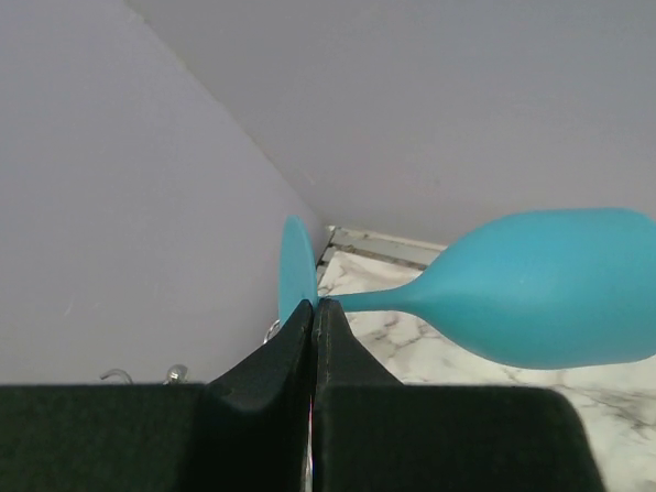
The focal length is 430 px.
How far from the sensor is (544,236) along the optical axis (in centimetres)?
18.4

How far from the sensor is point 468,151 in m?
0.36

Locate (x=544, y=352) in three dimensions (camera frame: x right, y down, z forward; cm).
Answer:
(8.9, 4.4, 17.4)

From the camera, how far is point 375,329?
51.6 cm

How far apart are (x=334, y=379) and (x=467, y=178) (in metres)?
0.35

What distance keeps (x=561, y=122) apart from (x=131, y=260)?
1.249 ft

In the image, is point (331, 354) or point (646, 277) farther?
point (646, 277)

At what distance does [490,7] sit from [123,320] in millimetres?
395

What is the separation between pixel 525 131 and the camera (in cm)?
30.9

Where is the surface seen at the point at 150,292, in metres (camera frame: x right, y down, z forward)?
(-0.178, 0.047, 0.435)

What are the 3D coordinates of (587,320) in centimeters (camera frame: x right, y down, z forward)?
(10.4, 3.0, 16.8)

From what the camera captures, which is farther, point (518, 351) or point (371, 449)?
point (518, 351)

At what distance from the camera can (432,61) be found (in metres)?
0.29

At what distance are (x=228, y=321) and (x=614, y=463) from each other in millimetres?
416

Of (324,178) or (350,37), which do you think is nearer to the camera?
(350,37)

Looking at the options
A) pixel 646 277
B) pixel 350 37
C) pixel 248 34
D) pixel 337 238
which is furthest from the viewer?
pixel 337 238

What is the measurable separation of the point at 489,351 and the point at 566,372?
284 mm

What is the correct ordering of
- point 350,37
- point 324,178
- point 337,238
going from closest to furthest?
1. point 350,37
2. point 324,178
3. point 337,238

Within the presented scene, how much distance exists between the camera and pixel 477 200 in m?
0.42

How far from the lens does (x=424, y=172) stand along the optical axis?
41.8 centimetres

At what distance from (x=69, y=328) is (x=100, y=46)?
0.24 meters

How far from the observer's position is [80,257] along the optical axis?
376 millimetres

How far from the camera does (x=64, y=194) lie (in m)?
0.36
